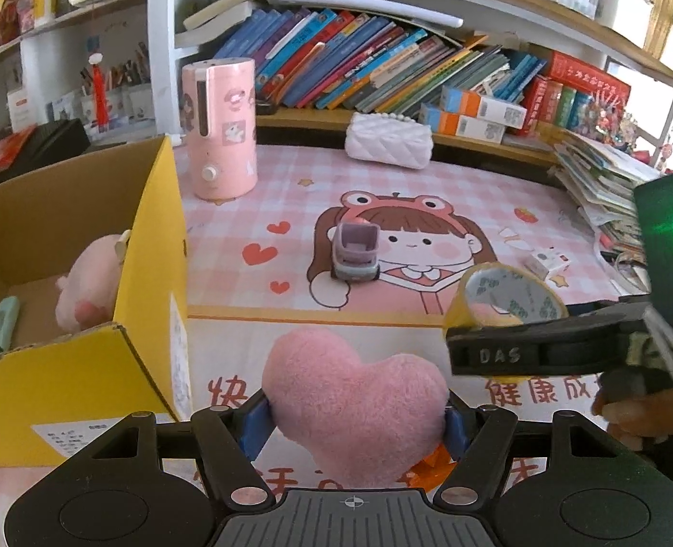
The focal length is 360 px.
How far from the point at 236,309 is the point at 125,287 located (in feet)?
0.504

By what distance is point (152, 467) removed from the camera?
0.204 feet

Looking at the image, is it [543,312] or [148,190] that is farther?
[543,312]

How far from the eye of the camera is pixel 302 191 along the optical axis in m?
0.435

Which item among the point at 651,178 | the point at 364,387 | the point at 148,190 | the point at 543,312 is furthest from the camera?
the point at 651,178

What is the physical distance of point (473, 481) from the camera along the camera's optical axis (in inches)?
2.32

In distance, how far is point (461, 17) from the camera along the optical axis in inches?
21.22

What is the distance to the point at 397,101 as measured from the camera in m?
0.580

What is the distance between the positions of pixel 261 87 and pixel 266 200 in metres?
0.296

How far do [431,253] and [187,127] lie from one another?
0.998ft

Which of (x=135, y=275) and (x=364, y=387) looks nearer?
(x=364, y=387)

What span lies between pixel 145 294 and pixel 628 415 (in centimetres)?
25.8

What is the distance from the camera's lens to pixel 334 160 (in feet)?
1.702

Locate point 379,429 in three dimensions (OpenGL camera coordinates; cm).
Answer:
(1.3, -4.9, -10.4)

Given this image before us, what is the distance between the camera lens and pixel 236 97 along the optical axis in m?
0.343

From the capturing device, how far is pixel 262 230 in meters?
0.368

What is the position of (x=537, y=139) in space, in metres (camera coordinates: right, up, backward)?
(0.392, 0.276, -0.597)

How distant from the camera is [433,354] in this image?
26.0 cm

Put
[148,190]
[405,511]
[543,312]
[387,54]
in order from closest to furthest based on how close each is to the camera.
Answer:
1. [405,511]
2. [148,190]
3. [543,312]
4. [387,54]

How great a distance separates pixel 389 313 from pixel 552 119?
25.15 inches

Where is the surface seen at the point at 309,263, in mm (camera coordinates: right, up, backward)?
(-25, 9, -332)

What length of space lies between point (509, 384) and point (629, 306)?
0.114m

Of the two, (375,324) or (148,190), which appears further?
(375,324)
